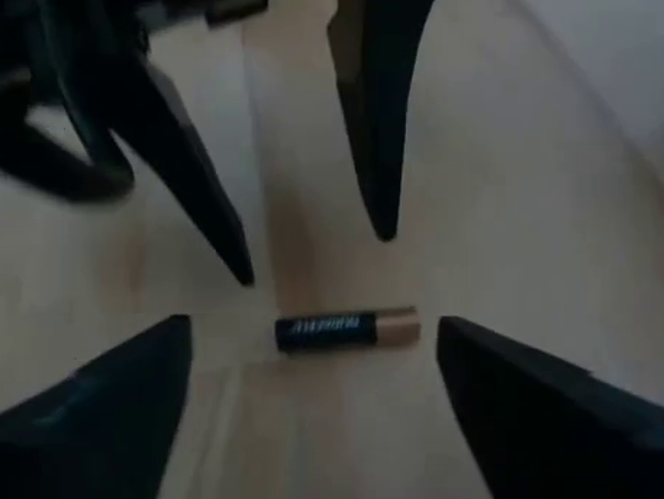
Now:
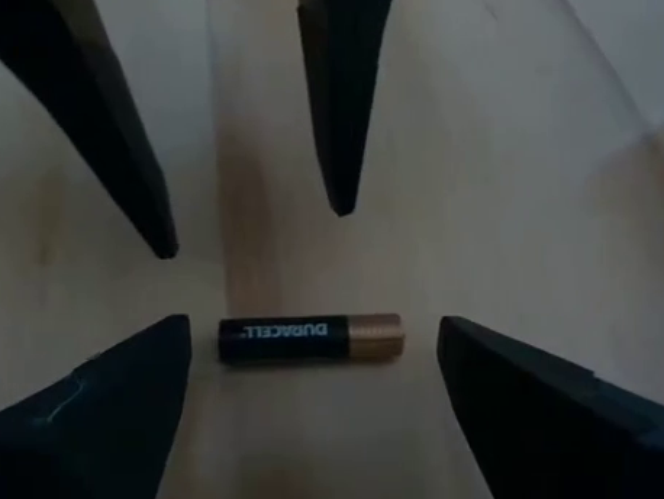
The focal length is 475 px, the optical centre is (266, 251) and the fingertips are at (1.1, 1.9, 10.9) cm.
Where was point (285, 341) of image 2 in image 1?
[325, 333]
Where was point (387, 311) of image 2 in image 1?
[410, 304]
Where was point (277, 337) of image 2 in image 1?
[319, 330]
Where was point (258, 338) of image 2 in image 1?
[305, 332]
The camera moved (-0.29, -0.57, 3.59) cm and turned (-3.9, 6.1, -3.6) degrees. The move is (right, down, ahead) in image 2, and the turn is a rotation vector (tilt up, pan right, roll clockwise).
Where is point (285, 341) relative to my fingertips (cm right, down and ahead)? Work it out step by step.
In image 1: (325, 333)
Lens distortion: small
Corrected for the turn = (325, 333) rotated by (3.9, -6.1, 3.6) degrees = (270, 301)
Parallax in y = 301 - 341 = -40 px
Pixels from centre = 301 - 251 = 50 px
Depth = (focal length * move down - pixels from centre * move ahead) / parallax = (475 * (-0.57) - 50 * 3.59) / (-40) = (-270.75 - 179.5) / (-40) = -450.25 / (-40) = 11.3 cm
Right of the camera = (x - centre x) * depth / focal length = (285 - 266) * 11.3 / 475 = 0.5 cm
Down from the camera = (y - centre y) * depth / focal length = (341 - 251) * 11.3 / 475 = 2.1 cm
Offset = (right, down, depth) - fingertips = (0.5, 2.1, 11.3) - (1.1, 1.9, 10.9) = (-0.6, 0.2, 0.4) cm
Would the fingertips close on that exact spot? yes
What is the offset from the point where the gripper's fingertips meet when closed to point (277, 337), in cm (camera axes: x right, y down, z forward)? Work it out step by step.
In image 1: (319, 330)
Lens distortion: small
Corrected for the turn = (319, 330) rotated by (3.9, -6.1, 3.6) degrees = (264, 298)
Parallax in y = 298 - 337 = -39 px
Pixels from centre = 298 - 251 = 47 px
Depth = (focal length * move down - pixels from centre * move ahead) / parallax = (475 * (-0.57) - 47 * 3.59) / (-39) = (-270.75 - 168.73) / (-39) = -439.48 / (-39) = 11.3 cm
Right of the camera = (x - centre x) * depth / focal length = (277 - 266) * 11.3 / 475 = 0.3 cm
Down from the camera = (y - centre y) * depth / focal length = (337 - 251) * 11.3 / 475 = 2.0 cm
Offset = (right, down, depth) - fingertips = (0.3, 2.0, 11.3) - (1.1, 1.9, 10.9) = (-0.8, 0.1, 0.4) cm
Would the fingertips close on that exact spot? yes
